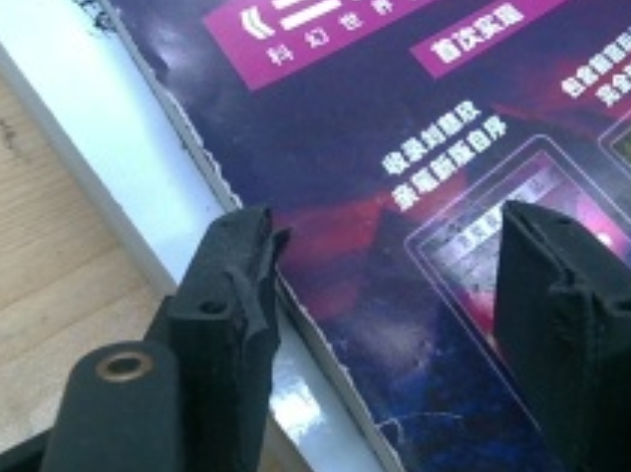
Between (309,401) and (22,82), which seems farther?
(22,82)

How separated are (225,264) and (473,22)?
0.294ft

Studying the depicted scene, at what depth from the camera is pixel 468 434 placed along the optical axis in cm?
8.7

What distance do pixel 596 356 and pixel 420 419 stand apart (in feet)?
0.089

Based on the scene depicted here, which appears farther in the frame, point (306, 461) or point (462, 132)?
point (462, 132)

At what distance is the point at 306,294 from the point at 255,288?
0.044 feet

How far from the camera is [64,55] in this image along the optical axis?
129mm

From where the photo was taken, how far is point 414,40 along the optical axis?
13.4 centimetres

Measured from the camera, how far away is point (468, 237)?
0.101 metres

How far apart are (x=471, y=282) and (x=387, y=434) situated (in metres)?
0.026

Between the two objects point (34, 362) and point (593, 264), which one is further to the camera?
point (34, 362)

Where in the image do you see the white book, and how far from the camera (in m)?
[88, 129], 0.116 m

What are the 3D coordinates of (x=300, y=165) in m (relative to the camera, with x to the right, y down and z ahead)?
(-0.002, -0.012, 0.107)

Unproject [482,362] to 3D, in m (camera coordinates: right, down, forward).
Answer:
(0.024, 0.018, 0.093)

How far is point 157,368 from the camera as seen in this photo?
6.8 cm

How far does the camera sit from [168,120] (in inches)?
4.67

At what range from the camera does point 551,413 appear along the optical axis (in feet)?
0.261

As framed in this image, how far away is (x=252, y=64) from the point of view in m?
0.123
